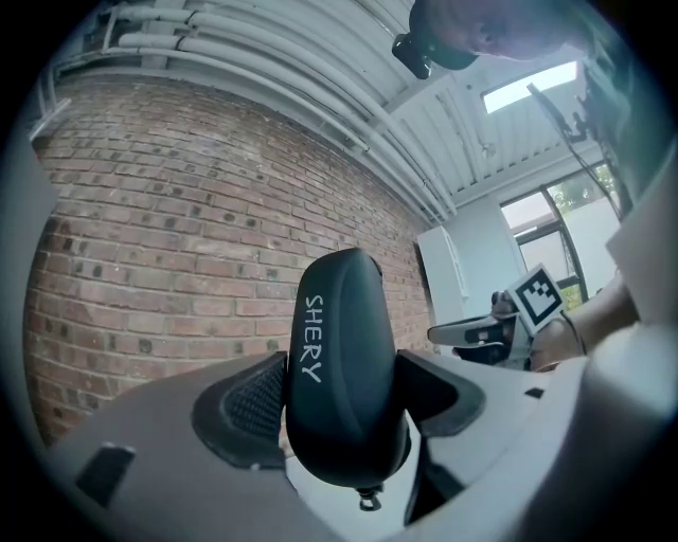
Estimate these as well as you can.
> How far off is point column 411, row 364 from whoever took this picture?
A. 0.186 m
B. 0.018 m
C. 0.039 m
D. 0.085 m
D. 0.085 m
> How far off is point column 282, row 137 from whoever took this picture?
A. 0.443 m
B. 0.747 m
B. 0.747 m
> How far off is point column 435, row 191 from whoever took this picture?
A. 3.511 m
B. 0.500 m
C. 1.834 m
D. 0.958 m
C. 1.834 m
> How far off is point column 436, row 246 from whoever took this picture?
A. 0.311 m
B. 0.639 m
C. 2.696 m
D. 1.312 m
D. 1.312 m
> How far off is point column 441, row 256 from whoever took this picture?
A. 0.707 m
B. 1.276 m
B. 1.276 m
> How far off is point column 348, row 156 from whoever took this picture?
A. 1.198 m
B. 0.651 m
A. 1.198 m
